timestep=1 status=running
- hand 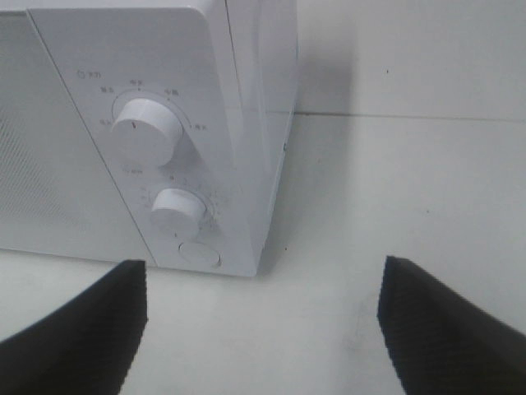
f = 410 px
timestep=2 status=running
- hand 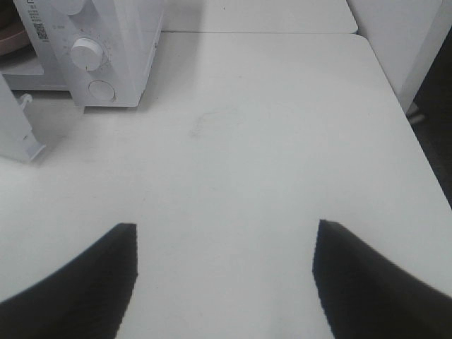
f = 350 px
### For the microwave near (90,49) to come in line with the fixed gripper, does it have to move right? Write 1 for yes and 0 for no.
1

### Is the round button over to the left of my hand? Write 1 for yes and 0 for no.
1

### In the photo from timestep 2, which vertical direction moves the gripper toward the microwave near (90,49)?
up

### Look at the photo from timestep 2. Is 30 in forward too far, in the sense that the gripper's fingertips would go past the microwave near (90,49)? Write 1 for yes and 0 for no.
1

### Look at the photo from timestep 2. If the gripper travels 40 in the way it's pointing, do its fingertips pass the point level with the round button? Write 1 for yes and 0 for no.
1

